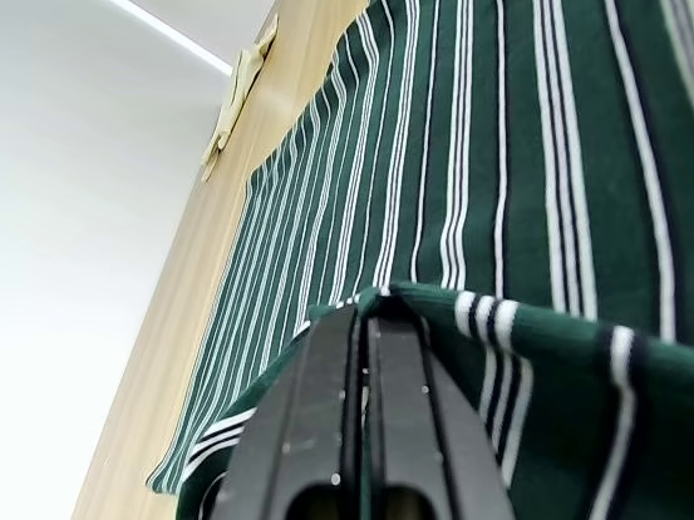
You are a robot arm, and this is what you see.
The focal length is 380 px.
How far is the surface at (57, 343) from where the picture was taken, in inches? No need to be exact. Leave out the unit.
24
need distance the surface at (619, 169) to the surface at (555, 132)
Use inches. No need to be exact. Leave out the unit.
1
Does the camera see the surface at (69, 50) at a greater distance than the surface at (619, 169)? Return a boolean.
true
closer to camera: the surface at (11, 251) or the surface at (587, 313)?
surface at (587, 313)
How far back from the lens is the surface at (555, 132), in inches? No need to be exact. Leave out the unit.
5
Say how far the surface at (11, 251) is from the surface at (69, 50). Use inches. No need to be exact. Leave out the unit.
18
